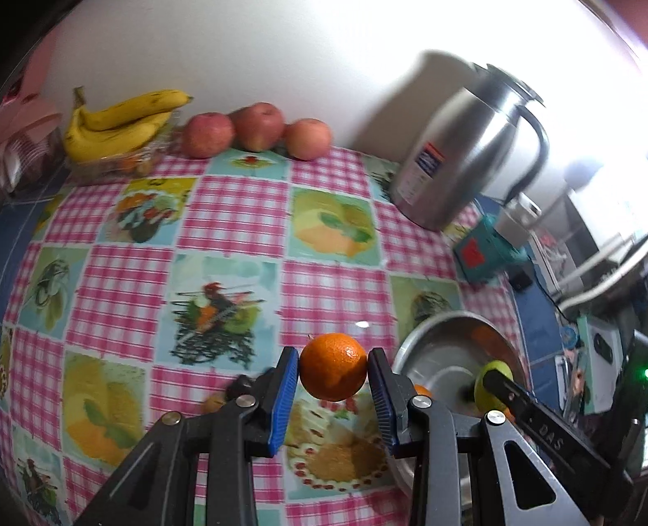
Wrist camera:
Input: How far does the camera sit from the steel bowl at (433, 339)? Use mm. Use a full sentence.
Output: Seen from the camera, the steel bowl at (433, 339) lies at a depth of 251 mm.
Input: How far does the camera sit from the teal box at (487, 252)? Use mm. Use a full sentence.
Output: Seen from the camera, the teal box at (487, 252) lies at a depth of 288 mm.
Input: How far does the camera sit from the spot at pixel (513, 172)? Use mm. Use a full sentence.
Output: Seen from the camera, the spot at pixel (513, 172) lies at a depth of 444 mm.
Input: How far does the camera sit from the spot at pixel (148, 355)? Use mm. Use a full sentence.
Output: Seen from the camera, the spot at pixel (148, 355) lies at a depth of 179 mm.
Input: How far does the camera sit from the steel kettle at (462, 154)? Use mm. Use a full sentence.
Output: Seen from the camera, the steel kettle at (462, 154) lies at a depth of 262 mm.
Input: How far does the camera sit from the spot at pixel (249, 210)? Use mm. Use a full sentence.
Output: Seen from the camera, the spot at pixel (249, 210) lies at a depth of 286 mm.
